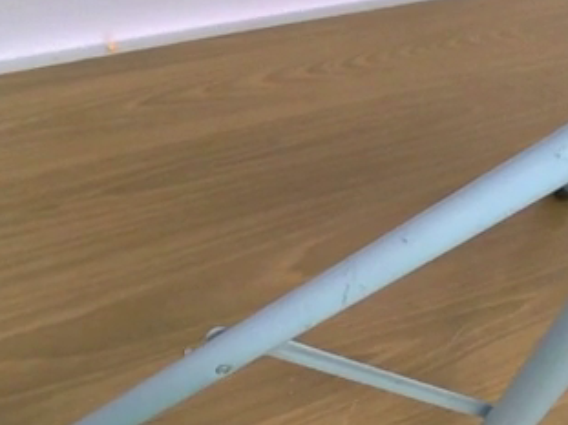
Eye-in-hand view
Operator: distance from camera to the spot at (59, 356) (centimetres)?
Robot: 36.3 cm.
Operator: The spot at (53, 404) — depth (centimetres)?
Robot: 34.5 cm.
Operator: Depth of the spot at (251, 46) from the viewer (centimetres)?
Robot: 56.1 cm.
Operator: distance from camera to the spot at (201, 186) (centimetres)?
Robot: 45.6 cm.
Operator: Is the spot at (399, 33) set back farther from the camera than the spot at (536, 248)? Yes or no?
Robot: Yes.
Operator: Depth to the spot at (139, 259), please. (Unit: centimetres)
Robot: 41.1 cm.
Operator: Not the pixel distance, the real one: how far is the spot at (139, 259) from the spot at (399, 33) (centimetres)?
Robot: 31.0 cm.
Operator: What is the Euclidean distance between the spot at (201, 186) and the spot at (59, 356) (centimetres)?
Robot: 14.3 cm.
